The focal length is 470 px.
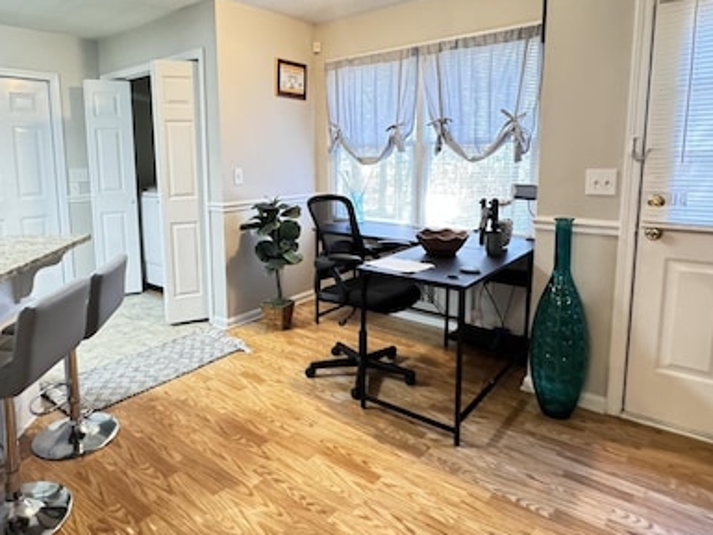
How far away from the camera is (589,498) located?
2.07 meters

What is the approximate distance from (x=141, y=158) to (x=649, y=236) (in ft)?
14.5

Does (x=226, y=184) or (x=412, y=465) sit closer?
(x=412, y=465)

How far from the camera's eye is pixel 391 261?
2511 millimetres

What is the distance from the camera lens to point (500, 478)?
2.15 meters

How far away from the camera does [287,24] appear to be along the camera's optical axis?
3.68 m

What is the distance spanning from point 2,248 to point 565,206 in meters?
2.78

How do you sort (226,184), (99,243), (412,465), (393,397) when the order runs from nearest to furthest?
(412,465) → (393,397) → (226,184) → (99,243)

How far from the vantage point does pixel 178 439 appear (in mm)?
2242

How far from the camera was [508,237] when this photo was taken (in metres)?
2.83

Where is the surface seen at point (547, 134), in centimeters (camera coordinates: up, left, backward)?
(72, -98, -256)

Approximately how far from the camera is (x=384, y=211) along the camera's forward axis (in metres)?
4.01

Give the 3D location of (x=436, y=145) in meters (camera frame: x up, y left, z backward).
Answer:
(0.96, -0.57, -3.59)

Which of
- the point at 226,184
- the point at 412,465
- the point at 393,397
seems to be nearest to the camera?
the point at 412,465

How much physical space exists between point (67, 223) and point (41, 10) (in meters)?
1.87

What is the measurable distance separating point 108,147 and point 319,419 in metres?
3.16

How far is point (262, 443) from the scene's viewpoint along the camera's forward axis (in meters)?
2.27

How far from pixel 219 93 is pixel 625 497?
3191mm

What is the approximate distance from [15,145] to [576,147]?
4273 millimetres

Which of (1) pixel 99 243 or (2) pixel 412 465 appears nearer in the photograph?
(2) pixel 412 465

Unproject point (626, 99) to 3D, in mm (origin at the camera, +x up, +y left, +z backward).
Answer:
(822, -1253, -2348)

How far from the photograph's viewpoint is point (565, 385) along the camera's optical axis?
2.55 metres

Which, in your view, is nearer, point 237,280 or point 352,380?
point 352,380
